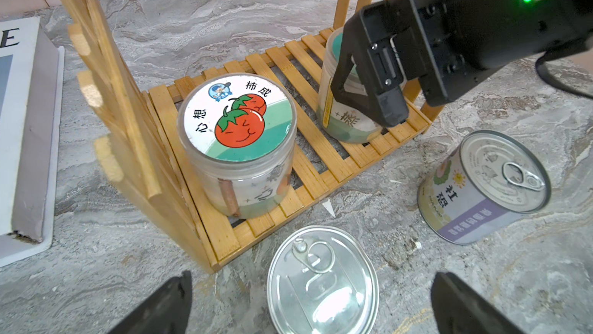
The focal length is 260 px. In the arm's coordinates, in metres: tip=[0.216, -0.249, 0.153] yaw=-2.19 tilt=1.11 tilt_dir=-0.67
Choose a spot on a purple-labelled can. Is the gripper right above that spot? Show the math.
Purple-labelled can: at (489, 185)
Spot straight below the gripper: (298, 308)
Gap right in the picture ≈ 0.150 m
Gap up in the picture ≈ 0.077 m
Picture right, in the arm's axes = (cos(yaw), sin(yaw)) = (cos(-2.19), sin(-2.19)) = (-0.580, -0.814)
Picture up, in the arm's axes = (-sin(yaw), cos(yaw)) = (0.814, -0.580)
Move = gap right × picture right + gap up × picture up = 0.150 × (-0.580, -0.814) + 0.077 × (0.814, -0.580) = (-0.024, -0.167) m
New position = tip + move = (0.216, -0.249) + (-0.024, -0.167) = (0.192, -0.416) m
Distance to move = √((-0.024)² + (-0.167)²) = 0.169 m
Lined up (within 0.02 m)? 0.169 ≥ 0.02, so no
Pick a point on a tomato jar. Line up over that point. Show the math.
Tomato jar: at (238, 115)
Spot straight below the gripper: (298, 308)
Gap right in the picture ≈ -0.049 m
Gap up in the picture ≈ 0.103 m
Picture right, in the arm's axes = (cos(yaw), sin(yaw)) = (cos(-2.19), sin(-2.19)) = (-0.580, -0.814)
Picture up, in the arm's axes = (-sin(yaw), cos(yaw)) = (0.814, -0.580)
Move = gap right × picture right + gap up × picture up = -0.049 × (-0.580, -0.814) + 0.103 × (0.814, -0.580) = (0.112, -0.020) m
New position = tip + move = (0.216, -0.249) + (0.112, -0.020) = (0.328, -0.269) m
Distance to move = √(0.112² + (-0.020)²) = 0.114 m
Lined up before the move (within 0.02 m)? 0.114 ≥ 0.02, so no
